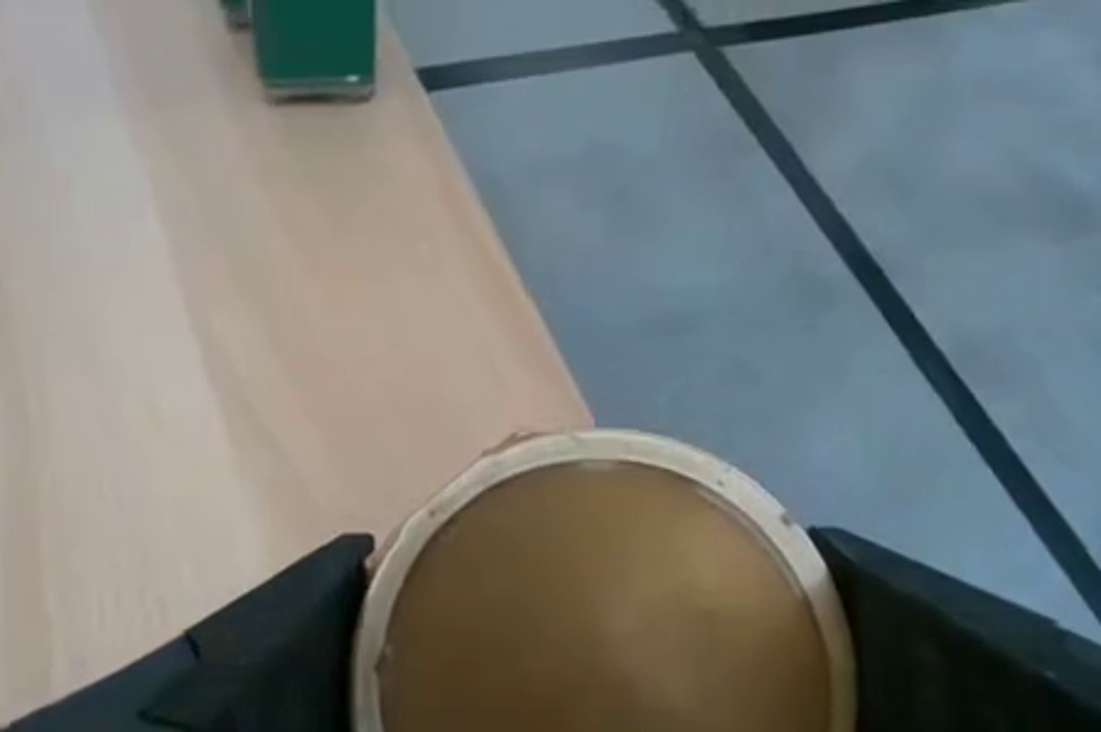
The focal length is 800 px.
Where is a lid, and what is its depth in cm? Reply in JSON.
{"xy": [605, 664], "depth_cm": 9.1}
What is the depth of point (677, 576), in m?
0.09
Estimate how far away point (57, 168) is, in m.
0.27
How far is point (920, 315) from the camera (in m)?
1.56
